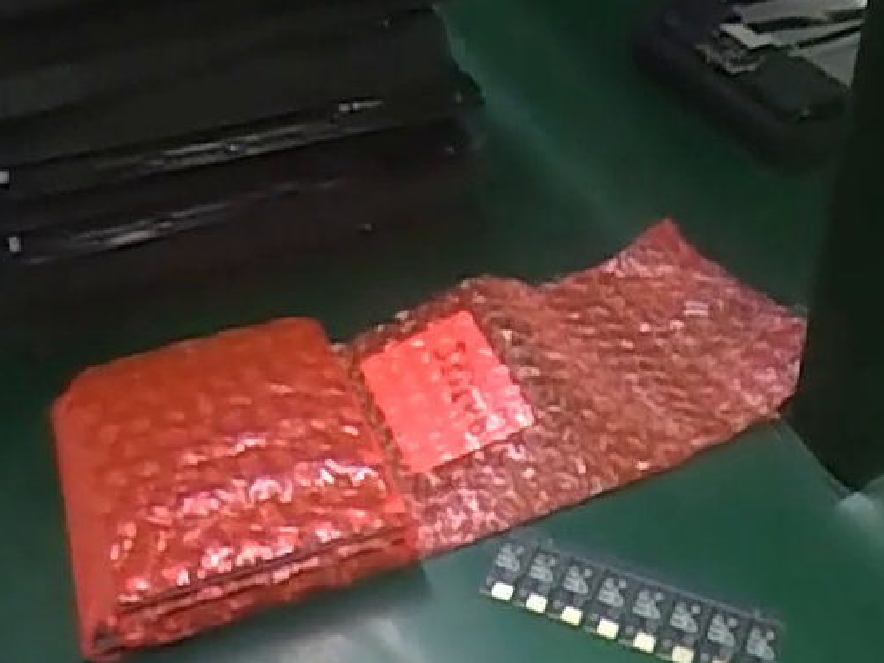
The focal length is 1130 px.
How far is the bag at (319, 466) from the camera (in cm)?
41.9
